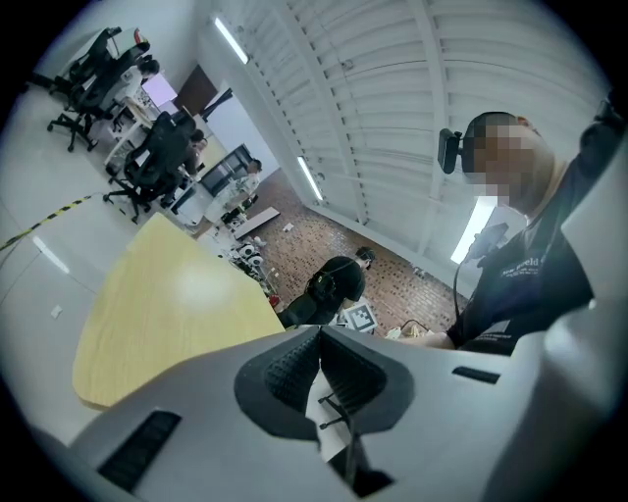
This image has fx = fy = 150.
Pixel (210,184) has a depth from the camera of 20.5 feet.
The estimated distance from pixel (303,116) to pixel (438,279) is 12.9 feet.
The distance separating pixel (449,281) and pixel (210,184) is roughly 31.6 feet.
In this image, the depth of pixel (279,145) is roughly 10.6 feet.
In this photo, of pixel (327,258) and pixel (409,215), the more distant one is pixel (327,258).
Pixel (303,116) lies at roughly 7.4 feet from the camera.
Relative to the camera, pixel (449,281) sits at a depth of 6.7 feet.
